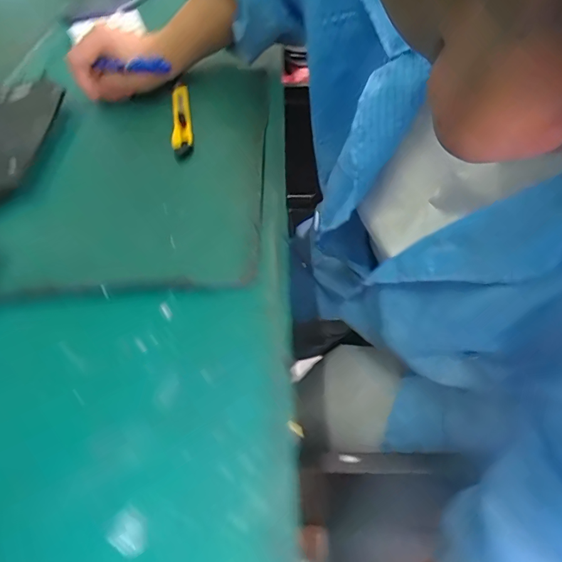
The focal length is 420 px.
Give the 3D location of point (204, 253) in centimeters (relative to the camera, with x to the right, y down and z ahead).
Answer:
(-5.9, -2.1, 32.0)

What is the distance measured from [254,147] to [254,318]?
18.4 centimetres

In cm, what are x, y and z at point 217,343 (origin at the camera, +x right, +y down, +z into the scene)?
(-4.1, 4.0, 26.8)

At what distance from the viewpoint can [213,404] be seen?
242 mm

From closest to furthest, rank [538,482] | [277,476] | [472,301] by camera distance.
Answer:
[277,476] < [472,301] < [538,482]

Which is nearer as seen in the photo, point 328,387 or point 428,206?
point 428,206

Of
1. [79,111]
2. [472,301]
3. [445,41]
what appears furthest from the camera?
[79,111]

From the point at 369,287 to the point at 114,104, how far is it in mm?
354

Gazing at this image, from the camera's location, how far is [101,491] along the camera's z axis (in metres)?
0.216

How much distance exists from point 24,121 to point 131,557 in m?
0.504

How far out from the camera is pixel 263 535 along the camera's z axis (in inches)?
7.65

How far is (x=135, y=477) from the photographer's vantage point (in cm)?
21.9

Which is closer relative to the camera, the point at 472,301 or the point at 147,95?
the point at 472,301

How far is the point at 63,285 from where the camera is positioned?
0.313 metres

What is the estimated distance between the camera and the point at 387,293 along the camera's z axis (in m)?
0.328

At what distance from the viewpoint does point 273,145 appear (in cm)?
38.3

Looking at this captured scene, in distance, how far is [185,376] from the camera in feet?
0.841

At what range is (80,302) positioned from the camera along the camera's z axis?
302 millimetres

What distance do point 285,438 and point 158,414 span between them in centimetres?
7.7

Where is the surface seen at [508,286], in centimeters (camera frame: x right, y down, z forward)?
(11.9, 0.3, 21.7)

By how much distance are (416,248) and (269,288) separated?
0.350 ft

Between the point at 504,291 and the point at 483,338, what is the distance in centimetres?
4.3

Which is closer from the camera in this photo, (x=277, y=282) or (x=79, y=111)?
(x=277, y=282)
